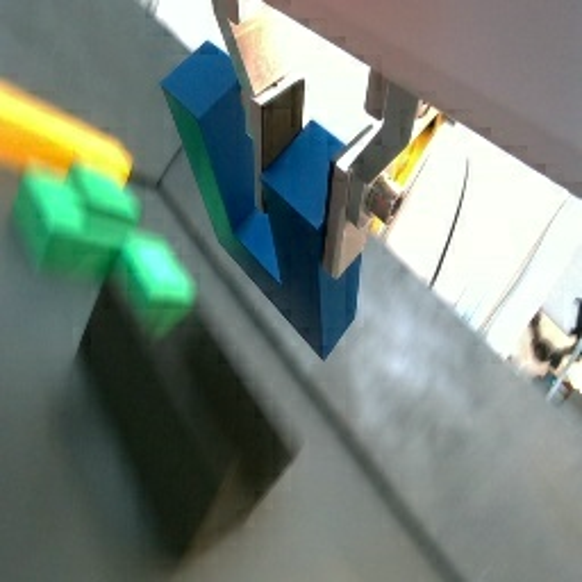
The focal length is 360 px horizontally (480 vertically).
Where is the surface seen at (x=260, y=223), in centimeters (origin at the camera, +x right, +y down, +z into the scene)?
(-1.4, -3.0, 20.7)

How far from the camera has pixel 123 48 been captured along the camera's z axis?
19.05 inches

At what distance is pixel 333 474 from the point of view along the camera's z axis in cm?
31.0

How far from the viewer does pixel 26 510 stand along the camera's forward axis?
144mm

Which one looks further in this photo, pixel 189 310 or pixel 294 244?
pixel 189 310

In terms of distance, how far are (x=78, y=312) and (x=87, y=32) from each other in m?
0.34

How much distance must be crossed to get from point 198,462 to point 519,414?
14.37 inches

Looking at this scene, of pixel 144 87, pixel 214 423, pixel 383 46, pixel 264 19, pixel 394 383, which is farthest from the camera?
pixel 144 87

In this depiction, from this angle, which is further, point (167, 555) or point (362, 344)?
point (362, 344)

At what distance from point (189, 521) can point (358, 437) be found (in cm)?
23.5

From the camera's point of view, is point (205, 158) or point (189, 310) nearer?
point (205, 158)

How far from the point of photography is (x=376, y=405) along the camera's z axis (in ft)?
1.25

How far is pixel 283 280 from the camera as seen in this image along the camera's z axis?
174 millimetres

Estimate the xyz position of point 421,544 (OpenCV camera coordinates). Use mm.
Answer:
(125, 171, 320)

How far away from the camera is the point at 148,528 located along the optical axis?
0.562ft

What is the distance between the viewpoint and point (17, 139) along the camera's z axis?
0.32 meters

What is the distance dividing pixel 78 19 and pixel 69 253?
0.30 meters

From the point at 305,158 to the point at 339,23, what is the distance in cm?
6.2

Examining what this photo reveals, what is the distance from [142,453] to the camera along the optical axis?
0.595 ft

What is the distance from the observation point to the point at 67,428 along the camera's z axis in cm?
18.0

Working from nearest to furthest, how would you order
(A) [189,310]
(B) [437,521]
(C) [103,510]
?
(C) [103,510] → (A) [189,310] → (B) [437,521]

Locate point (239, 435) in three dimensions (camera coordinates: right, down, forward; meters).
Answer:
(-0.029, 0.069, 0.232)

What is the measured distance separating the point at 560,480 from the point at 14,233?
510 millimetres
